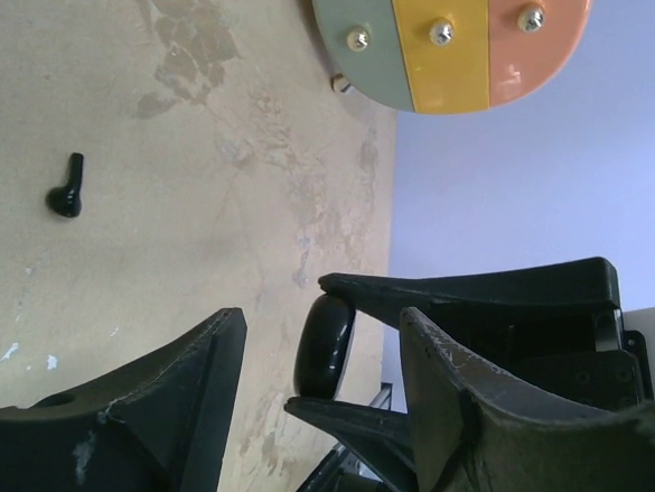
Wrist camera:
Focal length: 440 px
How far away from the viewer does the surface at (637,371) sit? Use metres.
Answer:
0.158 metres
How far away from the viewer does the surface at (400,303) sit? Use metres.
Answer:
0.198 metres
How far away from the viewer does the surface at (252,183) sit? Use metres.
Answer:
0.369 metres
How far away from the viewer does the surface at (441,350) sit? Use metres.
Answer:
0.101 metres
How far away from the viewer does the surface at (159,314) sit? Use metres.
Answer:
0.282 metres
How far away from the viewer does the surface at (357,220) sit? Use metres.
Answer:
0.621 metres
